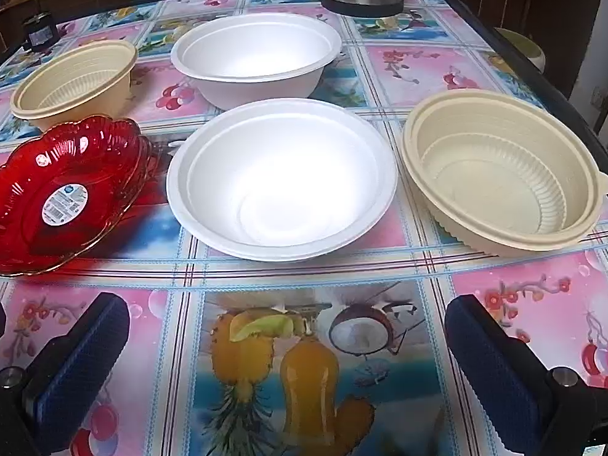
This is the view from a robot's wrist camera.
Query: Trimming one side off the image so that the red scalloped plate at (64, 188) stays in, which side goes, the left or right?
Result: right
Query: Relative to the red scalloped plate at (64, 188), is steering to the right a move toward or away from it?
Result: away from
